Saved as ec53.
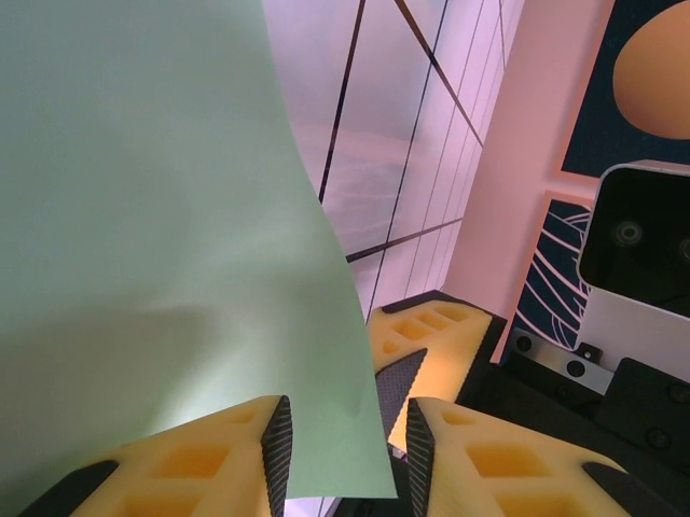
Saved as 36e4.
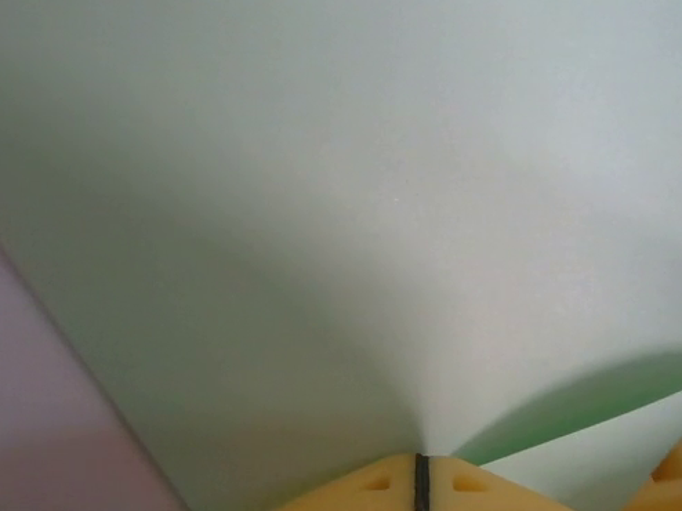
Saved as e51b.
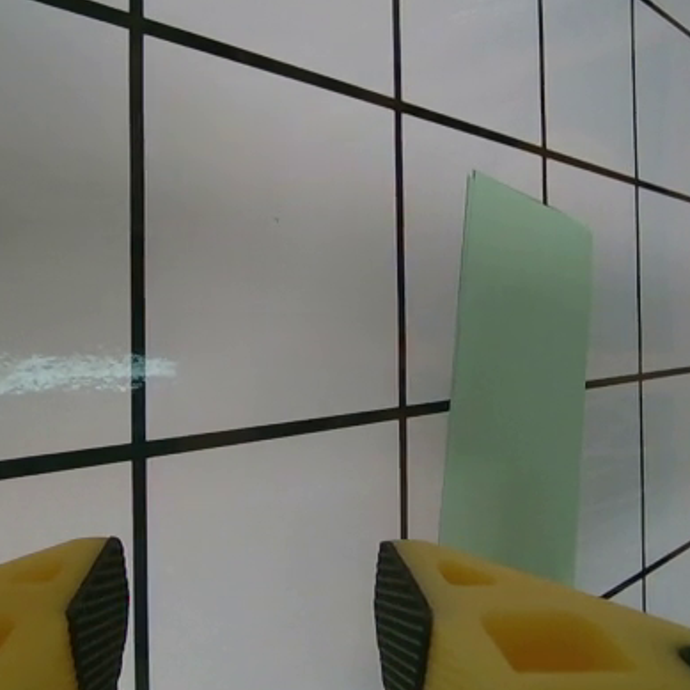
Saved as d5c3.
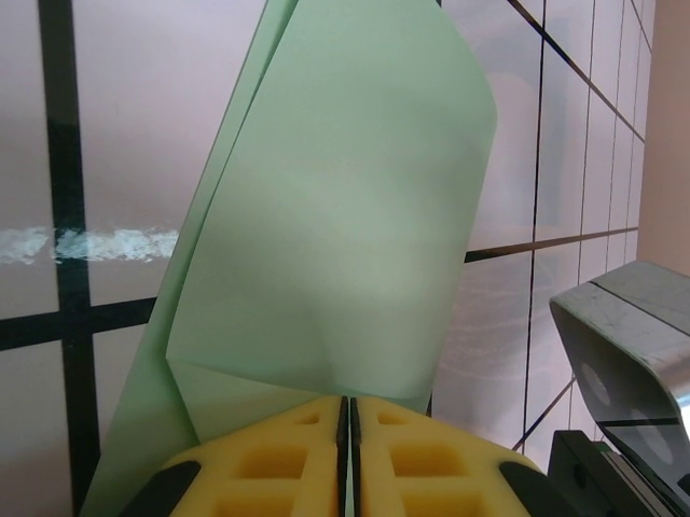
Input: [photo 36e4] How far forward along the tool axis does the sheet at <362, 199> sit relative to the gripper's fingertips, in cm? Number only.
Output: 1.4
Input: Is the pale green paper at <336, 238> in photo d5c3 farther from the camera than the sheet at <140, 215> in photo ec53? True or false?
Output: true
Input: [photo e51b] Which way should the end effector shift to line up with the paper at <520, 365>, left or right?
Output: right
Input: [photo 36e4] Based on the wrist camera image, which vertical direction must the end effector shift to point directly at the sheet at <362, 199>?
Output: up
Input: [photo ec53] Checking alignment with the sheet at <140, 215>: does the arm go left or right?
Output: left
